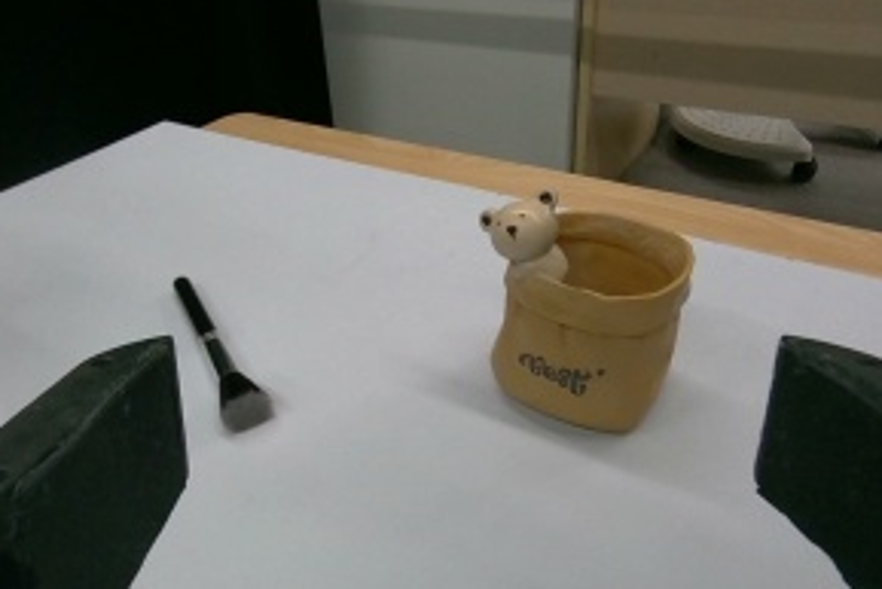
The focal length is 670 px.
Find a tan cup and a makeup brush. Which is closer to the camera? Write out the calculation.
Tan cup: at (590, 325), depth: about 26.6 cm
Makeup brush: at (242, 401), depth: about 31.7 cm
Compare the depths: 26.6 < 31.7
Closer to the camera: tan cup
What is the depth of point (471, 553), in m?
0.26
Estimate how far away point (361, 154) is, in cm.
63.6
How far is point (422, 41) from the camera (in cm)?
162.8
